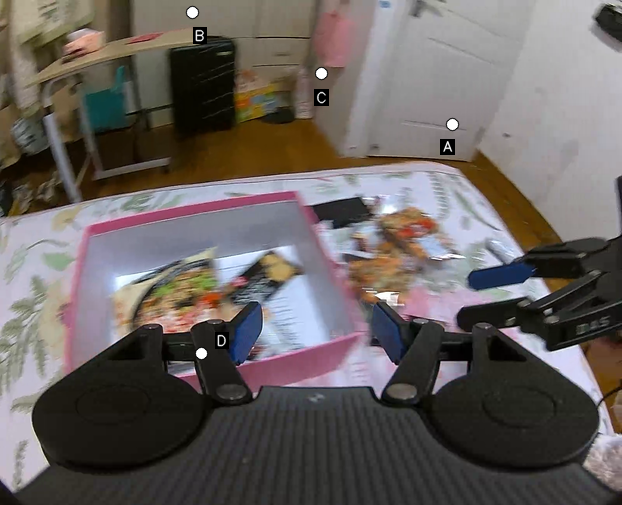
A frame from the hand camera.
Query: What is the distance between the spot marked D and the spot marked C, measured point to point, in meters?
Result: 1.73 meters or so.
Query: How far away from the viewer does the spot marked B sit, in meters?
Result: Somewhere near 1.08 meters.
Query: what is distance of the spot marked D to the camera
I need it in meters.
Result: Looks like 0.08 meters.
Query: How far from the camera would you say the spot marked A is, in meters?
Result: It's roughly 1.49 meters from the lens.
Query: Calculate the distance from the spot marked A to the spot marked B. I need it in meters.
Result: It's about 1.60 meters.
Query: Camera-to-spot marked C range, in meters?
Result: 1.49 meters or so.
